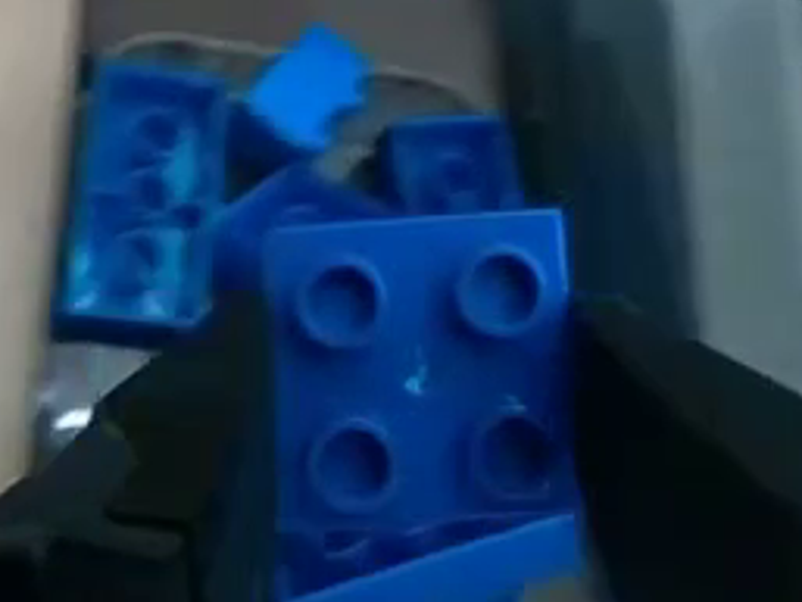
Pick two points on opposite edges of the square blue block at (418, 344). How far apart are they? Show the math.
Actual size ≈ 3.0 cm
Opposite edges: (412, 220), (429, 522)
Size in the image = √((429 − 412)² + (522 − 220)²) = 302 px
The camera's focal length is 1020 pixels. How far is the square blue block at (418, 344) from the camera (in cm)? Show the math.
Depth = focal length × actual size / size in the image = 1020 × 3.0 / 302 = 10.1 cm
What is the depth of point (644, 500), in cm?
8.2
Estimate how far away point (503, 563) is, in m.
0.129
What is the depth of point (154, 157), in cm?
24.9
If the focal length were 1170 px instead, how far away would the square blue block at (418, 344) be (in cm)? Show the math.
Depth = focal length × actual size / size in the image = 1170 × 3.0 / 302 = 11.6 cm
